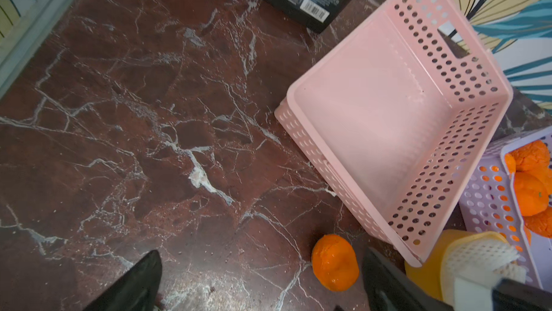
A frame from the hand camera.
[request] Say whether the orange near (335, 266) is less than 280 mm from the pincer tips.
[a] Yes
[b] No
[reply] a
[request] In the approach direction, what's the distance between the fingertips and the pink basket near (392, 115)?
[a] 153 mm
[b] 282 mm
[reply] b
[request] teleop check: sideways distance from claw to the pink basket near (392, 115)?
[a] left 235 mm
[b] right 235 mm
[reply] b
